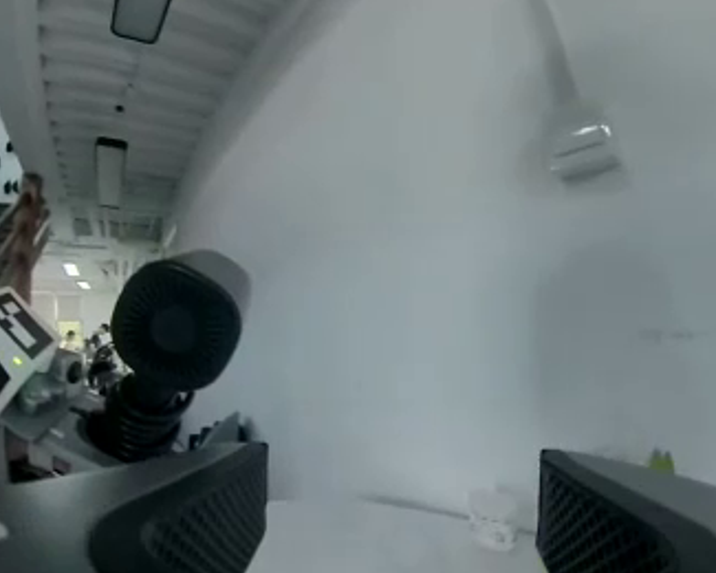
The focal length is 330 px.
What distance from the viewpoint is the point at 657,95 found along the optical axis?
0.284 m

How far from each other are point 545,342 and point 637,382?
13.3 centimetres

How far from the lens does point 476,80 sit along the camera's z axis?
1.623ft

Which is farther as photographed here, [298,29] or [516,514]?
[298,29]

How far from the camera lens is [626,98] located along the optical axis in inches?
12.44

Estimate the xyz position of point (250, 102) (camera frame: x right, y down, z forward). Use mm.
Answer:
(-497, -820, 1364)

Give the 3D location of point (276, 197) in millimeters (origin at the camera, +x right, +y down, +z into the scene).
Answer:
(-273, -295, 1078)

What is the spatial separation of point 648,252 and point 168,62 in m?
2.107

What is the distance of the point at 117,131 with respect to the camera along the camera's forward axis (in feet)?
6.414

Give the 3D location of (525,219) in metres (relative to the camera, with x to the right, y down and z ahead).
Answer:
(0.241, -0.098, 0.438)

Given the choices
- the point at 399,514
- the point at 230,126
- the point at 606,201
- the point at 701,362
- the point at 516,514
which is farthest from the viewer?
the point at 230,126

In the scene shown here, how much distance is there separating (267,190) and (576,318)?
104.7 centimetres

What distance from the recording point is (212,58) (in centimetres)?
148.9

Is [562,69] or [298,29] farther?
[298,29]

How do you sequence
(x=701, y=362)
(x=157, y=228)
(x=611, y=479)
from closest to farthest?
(x=611, y=479), (x=701, y=362), (x=157, y=228)

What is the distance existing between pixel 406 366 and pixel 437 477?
0.216 meters

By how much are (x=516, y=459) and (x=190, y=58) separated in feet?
6.884

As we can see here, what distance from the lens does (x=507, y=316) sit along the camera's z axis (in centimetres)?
46.1

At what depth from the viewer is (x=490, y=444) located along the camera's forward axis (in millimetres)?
474

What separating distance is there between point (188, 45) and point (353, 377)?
1.747 meters

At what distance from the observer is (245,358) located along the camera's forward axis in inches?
50.61

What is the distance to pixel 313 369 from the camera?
34.59 inches

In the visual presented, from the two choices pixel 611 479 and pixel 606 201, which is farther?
pixel 606 201
